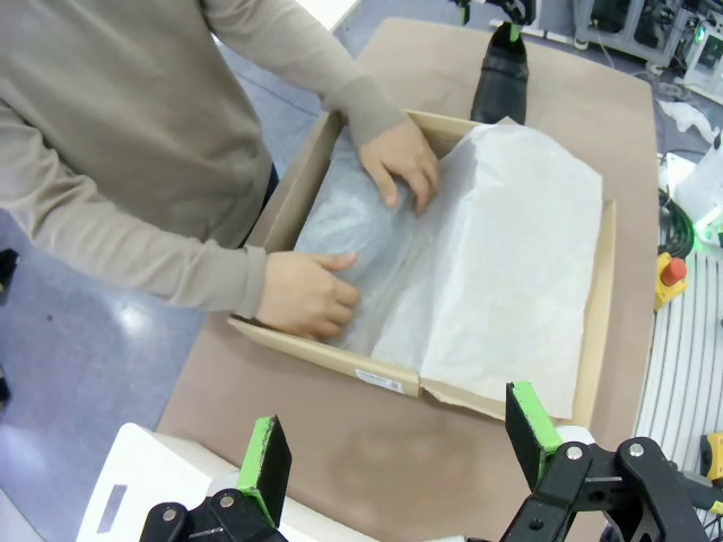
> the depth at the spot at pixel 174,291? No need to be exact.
About 40cm.
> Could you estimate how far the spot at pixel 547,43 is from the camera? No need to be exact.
About 189cm.
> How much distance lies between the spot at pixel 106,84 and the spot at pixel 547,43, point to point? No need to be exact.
About 231cm.
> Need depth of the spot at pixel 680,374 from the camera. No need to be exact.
About 56cm.
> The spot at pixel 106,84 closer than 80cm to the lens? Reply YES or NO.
YES.
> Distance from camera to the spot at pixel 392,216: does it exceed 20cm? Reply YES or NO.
YES.
